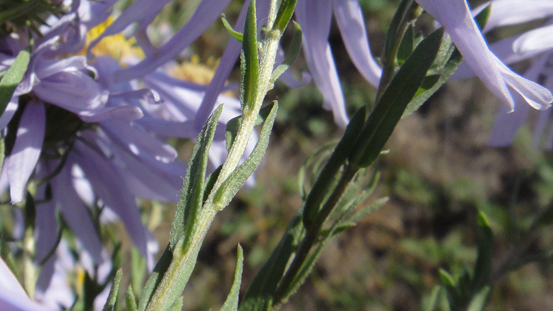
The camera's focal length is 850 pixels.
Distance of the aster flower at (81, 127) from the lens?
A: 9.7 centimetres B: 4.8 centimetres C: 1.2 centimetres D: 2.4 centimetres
A: 9.7 centimetres
